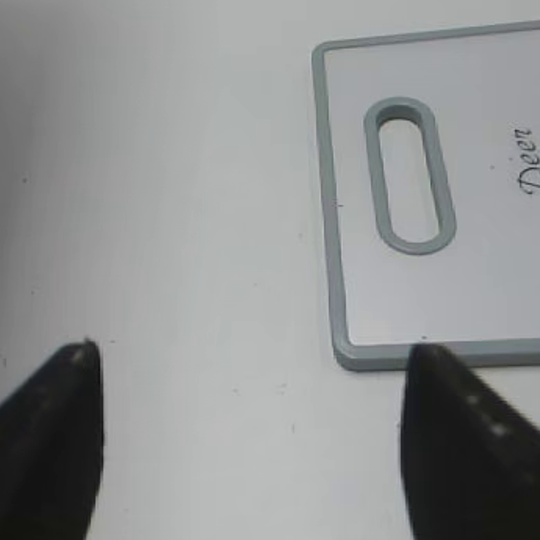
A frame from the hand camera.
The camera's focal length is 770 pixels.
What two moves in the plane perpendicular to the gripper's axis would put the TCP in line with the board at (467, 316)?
10.3 centimeters to the right and 10.5 centimeters down.
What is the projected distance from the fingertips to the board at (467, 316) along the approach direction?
Approx. 21.5 centimeters.
